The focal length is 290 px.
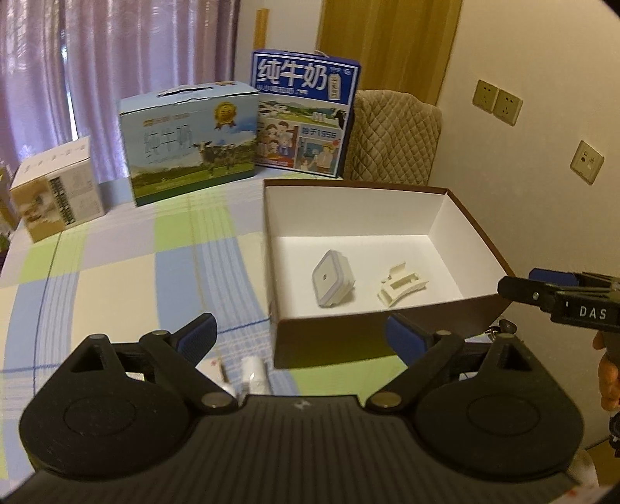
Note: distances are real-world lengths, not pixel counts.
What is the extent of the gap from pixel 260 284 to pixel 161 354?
355 mm

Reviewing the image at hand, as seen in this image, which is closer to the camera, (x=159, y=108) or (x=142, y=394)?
(x=142, y=394)

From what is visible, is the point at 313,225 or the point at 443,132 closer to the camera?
the point at 313,225

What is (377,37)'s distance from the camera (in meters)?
0.61

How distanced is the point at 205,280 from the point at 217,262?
4.0 centimetres

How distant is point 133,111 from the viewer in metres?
0.40

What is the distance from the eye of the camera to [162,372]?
69 millimetres

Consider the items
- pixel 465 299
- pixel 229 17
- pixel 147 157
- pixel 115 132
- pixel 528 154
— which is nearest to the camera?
pixel 465 299

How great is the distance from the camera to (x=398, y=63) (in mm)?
691

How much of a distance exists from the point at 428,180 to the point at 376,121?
384 mm

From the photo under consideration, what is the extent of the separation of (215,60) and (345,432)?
149.8cm

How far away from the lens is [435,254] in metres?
0.53

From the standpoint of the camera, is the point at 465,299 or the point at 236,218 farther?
the point at 236,218

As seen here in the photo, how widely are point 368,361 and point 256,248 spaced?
10.15 inches

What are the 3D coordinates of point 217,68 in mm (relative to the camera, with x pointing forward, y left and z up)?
(1171, 413, 868)

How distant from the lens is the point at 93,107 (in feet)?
3.32

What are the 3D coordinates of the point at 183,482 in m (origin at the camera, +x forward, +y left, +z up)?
(0.034, 0.020, -0.041)

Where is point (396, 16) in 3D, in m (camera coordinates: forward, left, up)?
(0.577, -0.257, 0.635)

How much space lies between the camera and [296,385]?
12.70 inches

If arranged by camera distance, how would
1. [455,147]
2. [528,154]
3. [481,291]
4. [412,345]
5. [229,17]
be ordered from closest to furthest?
[412,345], [481,291], [528,154], [455,147], [229,17]

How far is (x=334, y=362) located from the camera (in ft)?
1.13

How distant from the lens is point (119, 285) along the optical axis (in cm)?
38.4

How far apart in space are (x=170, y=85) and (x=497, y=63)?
137.3 centimetres
